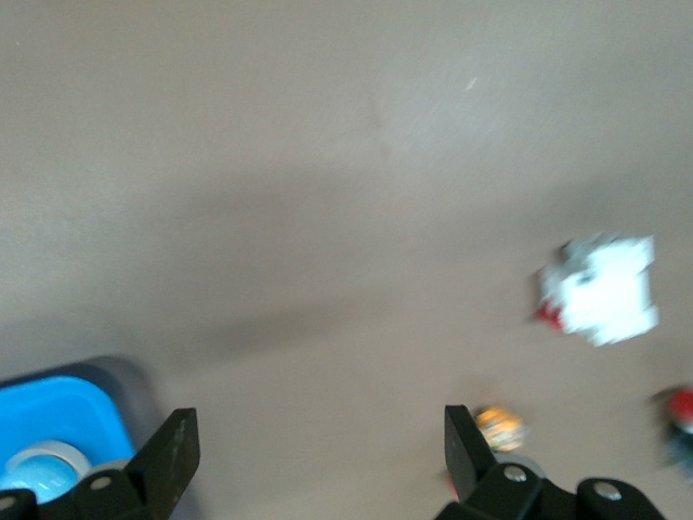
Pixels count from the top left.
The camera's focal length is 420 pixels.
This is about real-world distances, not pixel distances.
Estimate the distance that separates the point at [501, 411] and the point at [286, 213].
25.6 cm
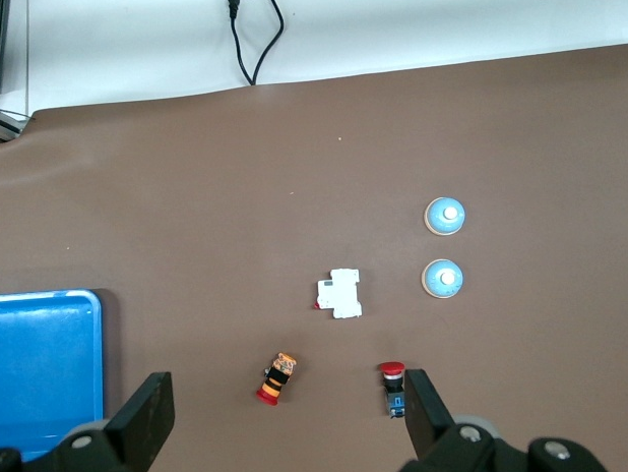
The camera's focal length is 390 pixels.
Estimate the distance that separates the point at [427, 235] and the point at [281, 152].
28.9 cm
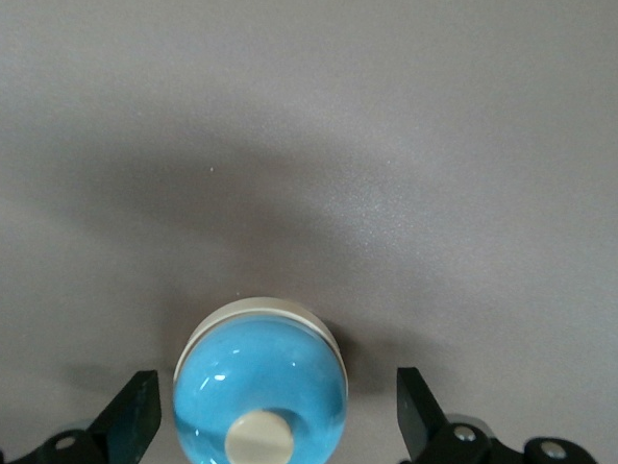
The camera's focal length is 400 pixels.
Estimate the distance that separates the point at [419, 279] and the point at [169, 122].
10.9 cm
